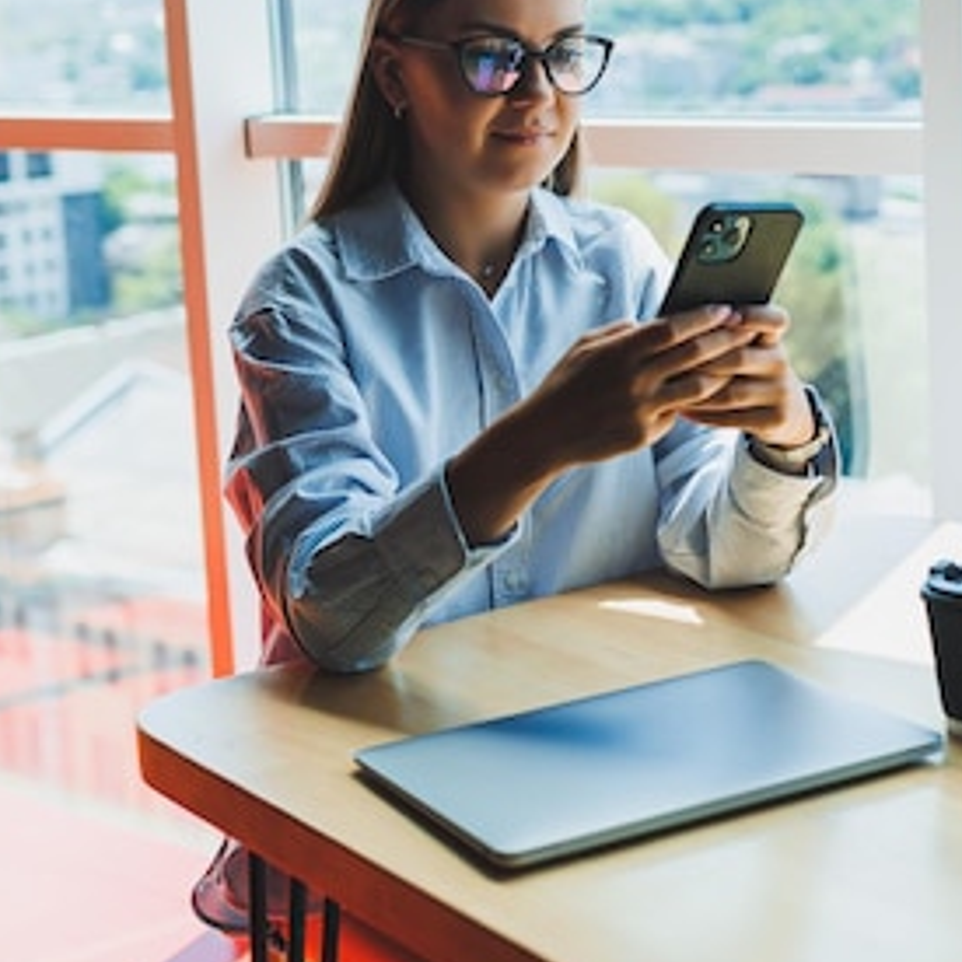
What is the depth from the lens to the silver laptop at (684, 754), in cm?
133.1
